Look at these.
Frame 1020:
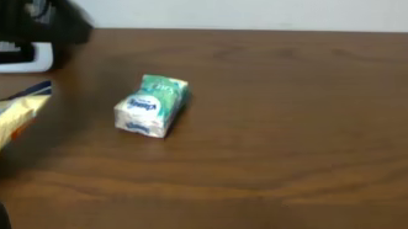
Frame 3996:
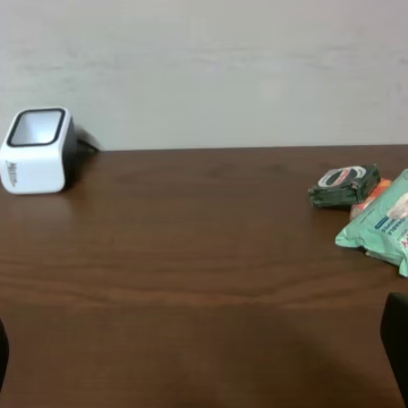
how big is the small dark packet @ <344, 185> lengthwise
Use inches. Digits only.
3.2
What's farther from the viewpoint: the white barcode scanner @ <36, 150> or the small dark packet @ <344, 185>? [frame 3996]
white barcode scanner
